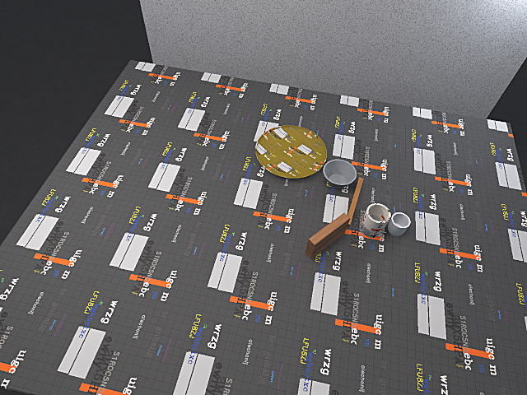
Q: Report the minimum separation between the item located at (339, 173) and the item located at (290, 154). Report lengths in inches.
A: 0.7
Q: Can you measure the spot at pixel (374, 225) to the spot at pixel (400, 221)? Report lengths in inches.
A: 3.9
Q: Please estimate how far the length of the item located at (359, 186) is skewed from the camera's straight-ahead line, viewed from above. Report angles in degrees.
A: 18
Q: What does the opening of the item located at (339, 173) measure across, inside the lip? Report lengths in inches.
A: 3.0
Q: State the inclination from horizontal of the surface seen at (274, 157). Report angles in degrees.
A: 0
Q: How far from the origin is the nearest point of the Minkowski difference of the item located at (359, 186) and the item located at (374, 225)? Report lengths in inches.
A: 0.9
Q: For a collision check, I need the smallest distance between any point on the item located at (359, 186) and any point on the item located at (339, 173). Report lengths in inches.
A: 0.6
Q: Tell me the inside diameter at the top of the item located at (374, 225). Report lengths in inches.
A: 1.8
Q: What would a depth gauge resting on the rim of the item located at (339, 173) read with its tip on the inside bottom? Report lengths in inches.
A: 1.4
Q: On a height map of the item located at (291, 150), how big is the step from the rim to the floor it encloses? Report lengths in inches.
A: 0.5
